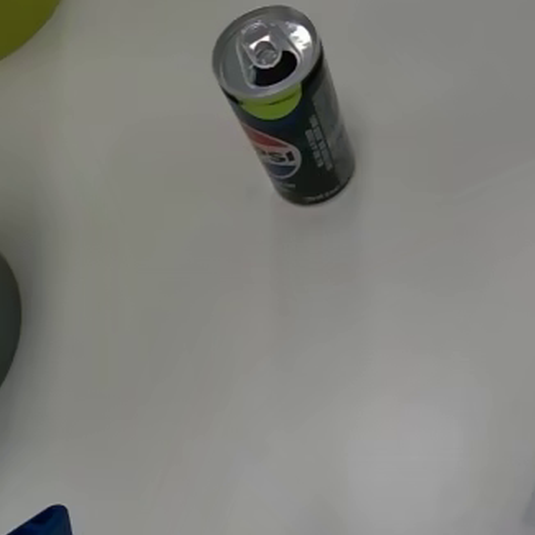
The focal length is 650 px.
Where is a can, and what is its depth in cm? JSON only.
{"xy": [279, 81], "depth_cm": 29.5}
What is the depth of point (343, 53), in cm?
41.5
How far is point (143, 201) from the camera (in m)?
0.415
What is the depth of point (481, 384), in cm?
33.5
